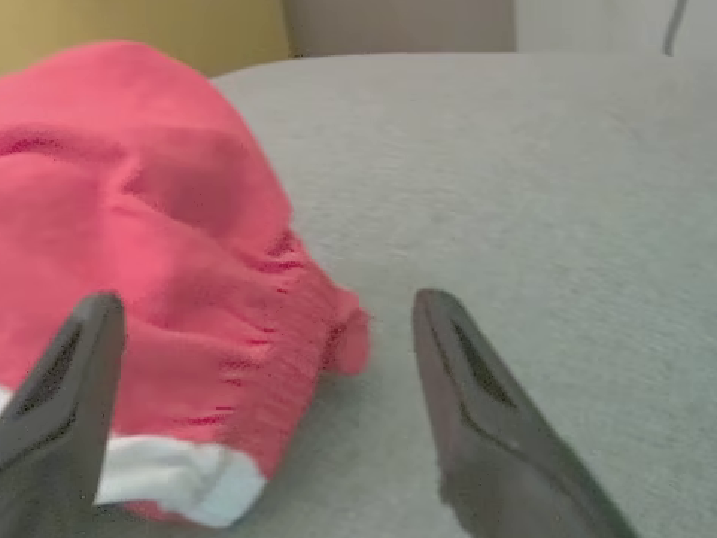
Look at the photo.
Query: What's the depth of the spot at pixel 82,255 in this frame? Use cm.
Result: around 16.9 centimetres
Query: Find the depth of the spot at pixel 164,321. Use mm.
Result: around 169 millimetres
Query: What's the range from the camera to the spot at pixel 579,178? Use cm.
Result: around 33.1 centimetres
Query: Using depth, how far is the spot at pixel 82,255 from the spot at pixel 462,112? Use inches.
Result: around 11.0 inches
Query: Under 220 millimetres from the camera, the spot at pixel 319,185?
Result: no
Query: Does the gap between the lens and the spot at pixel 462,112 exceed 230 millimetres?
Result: yes
